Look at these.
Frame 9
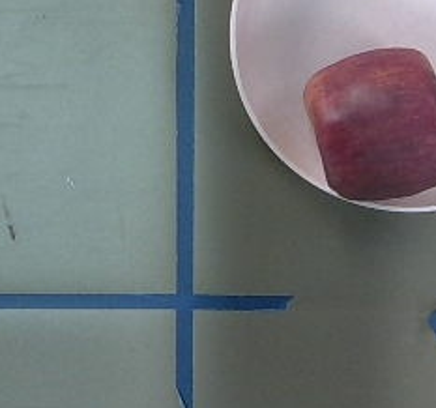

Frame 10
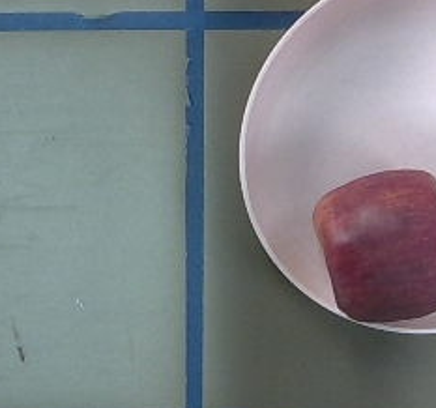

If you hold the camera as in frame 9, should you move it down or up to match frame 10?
up

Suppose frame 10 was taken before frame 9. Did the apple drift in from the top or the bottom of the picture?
the bottom

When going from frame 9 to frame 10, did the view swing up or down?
up

